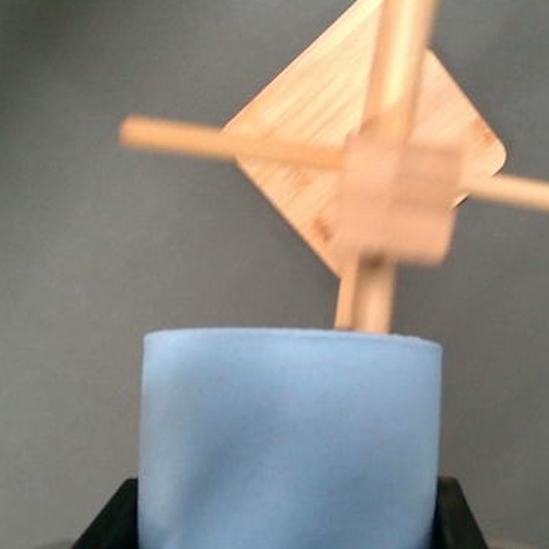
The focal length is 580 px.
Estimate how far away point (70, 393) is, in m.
0.523
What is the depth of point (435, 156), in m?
0.118
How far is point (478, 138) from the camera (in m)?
0.440
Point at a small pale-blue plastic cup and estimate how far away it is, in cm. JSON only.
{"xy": [288, 469], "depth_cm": 10.8}
